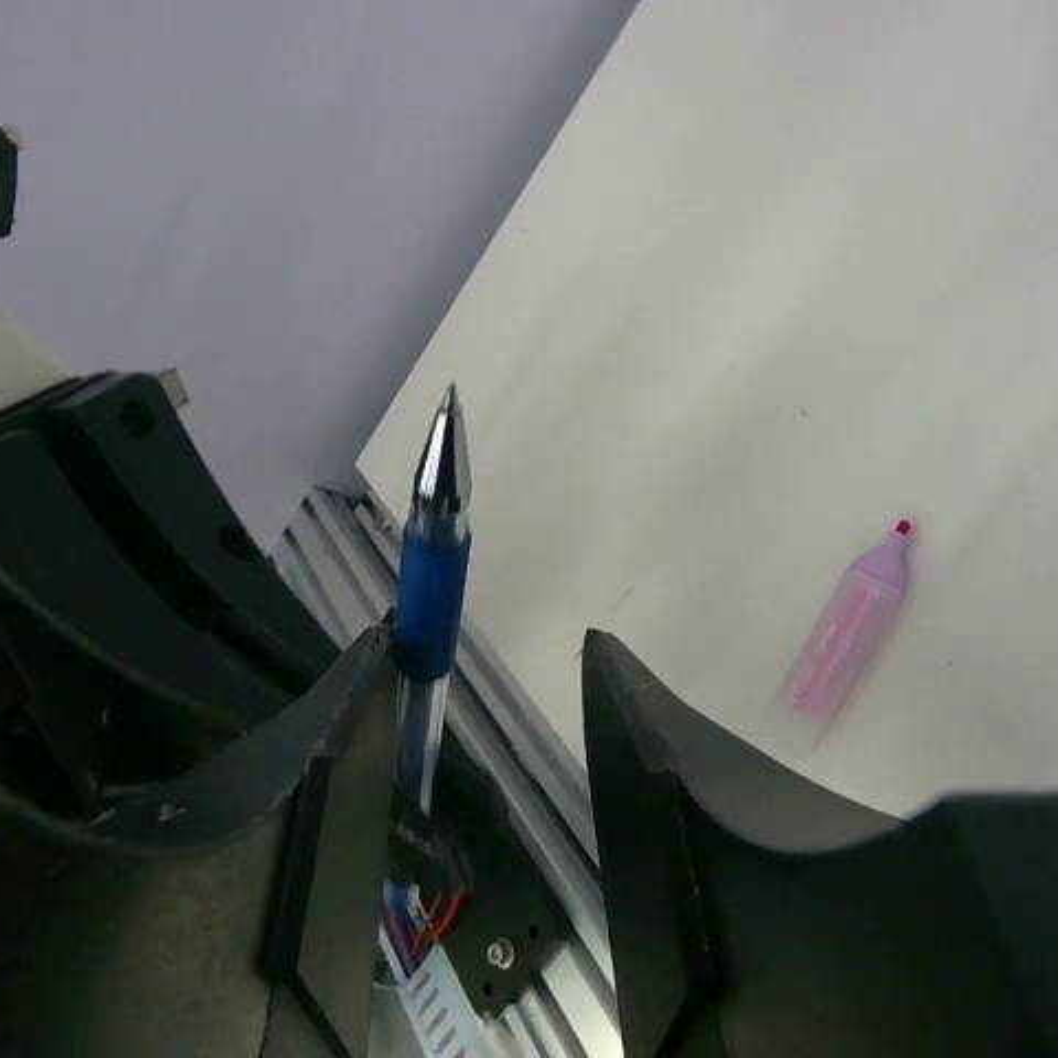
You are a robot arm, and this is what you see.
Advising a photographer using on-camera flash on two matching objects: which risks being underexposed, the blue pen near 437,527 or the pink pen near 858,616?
the pink pen
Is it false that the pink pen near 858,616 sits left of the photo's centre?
yes
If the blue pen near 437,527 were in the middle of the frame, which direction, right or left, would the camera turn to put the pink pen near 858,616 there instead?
right
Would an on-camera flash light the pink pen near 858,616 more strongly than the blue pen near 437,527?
no
